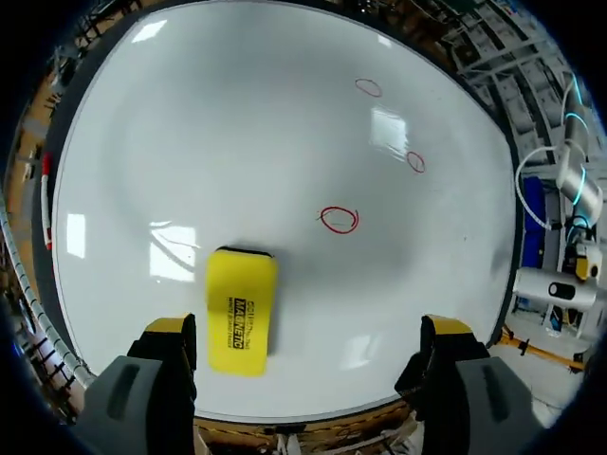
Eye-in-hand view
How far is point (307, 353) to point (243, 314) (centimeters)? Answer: ~8.8 cm
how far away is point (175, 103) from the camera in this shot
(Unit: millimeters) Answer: ~127 mm
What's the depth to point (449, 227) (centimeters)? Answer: ~21.7 cm
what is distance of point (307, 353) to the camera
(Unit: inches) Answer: ~6.9 in
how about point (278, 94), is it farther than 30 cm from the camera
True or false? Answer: False
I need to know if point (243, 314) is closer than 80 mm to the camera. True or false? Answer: False
